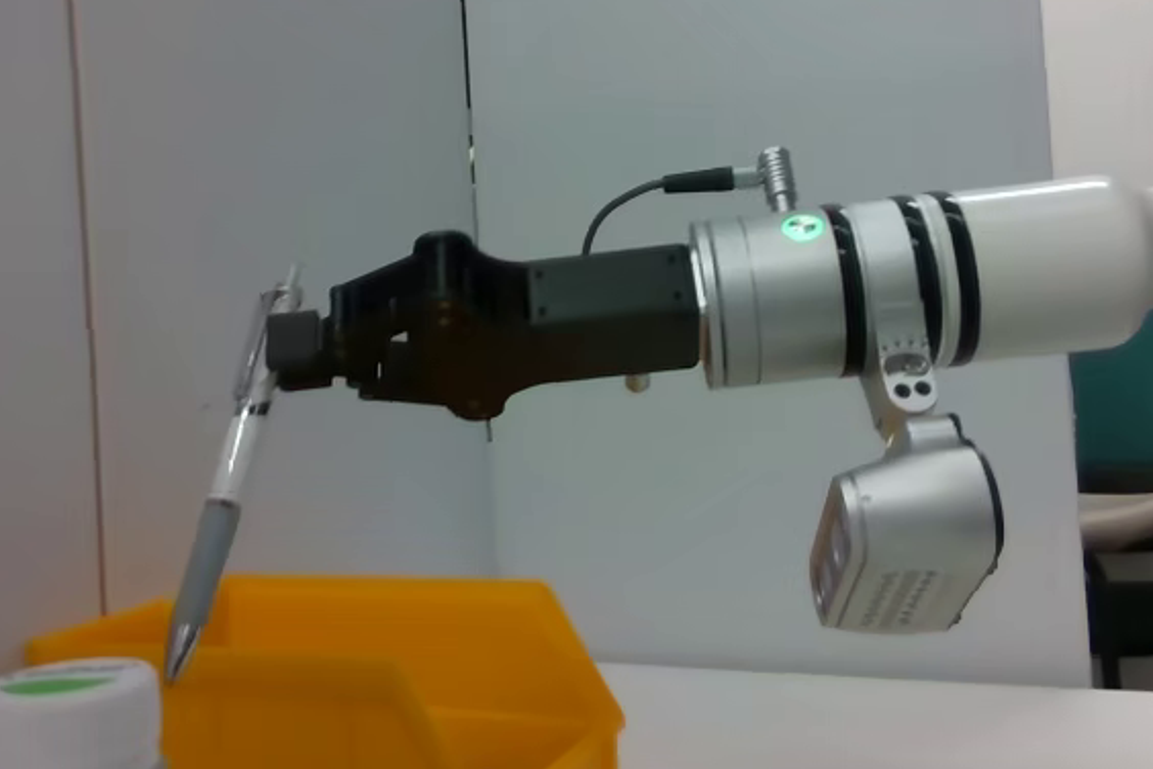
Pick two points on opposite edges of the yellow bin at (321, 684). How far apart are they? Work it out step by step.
Physical size: about 18.8 cm
Edges: (178, 682), (602, 682)
Size in the image = 602 - 178 = 424 px
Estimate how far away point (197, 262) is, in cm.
65.0
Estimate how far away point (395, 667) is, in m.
0.458
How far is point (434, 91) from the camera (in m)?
0.897
